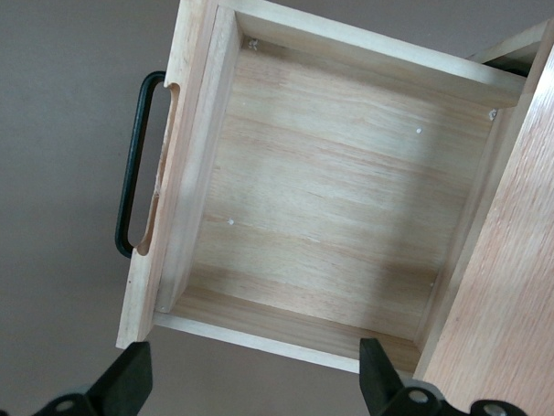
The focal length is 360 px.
Estimate the true distance between the drawer near (332,201) and the surface at (437,339).
[A] 92 mm
[B] 30 mm
[C] 52 mm
[D] 163 mm

[D]

How far away from the viewer does the drawer near (332,201) sit?
[A] 202 mm
[B] 371 mm
[C] 111 mm

[B]

Need depth of the surface at (32,67) from the camera.
[A] 547 mm
[B] 183 mm
[C] 317 mm
[D] 945 mm

[A]

